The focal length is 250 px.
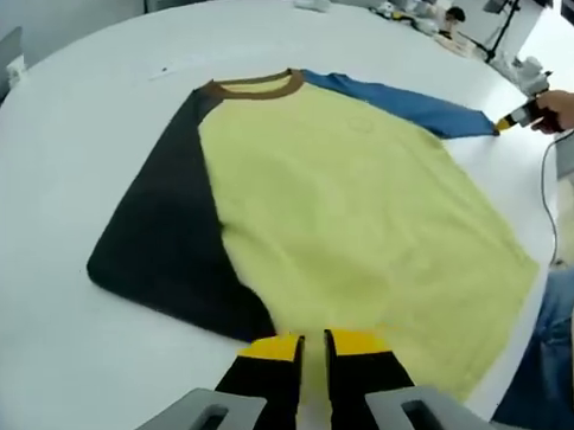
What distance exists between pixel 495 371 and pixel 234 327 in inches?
9.36

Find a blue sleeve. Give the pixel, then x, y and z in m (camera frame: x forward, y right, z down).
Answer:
(403, 103), at (0.342, 0.182, -0.179)

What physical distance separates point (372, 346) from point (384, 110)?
0.322 meters

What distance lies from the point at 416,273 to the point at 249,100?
26.0cm

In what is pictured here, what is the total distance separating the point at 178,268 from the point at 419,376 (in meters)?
0.194

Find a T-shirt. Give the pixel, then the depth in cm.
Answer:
(345, 204), 21.5 cm

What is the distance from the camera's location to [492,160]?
31.8 cm

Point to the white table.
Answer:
[59, 322]

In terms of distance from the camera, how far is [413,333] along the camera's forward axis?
16.0 centimetres

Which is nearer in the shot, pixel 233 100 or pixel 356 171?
pixel 356 171

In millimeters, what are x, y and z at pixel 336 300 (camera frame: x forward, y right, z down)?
(170, 34, 61)

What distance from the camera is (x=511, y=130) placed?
43.7cm

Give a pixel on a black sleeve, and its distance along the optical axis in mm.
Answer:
(166, 229), 178 mm

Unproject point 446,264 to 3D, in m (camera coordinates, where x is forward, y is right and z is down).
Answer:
(0.196, 0.146, 0.047)

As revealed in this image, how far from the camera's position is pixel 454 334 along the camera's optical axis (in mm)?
160

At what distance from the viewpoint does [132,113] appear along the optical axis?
253 millimetres

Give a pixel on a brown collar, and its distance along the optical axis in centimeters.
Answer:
(255, 85), 29.9 centimeters

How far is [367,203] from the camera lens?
220 mm

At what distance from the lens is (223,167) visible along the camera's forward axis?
8.58 inches

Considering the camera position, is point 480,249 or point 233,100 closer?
point 480,249

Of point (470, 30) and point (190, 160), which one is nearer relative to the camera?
point (190, 160)

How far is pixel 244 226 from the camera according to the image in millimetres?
190
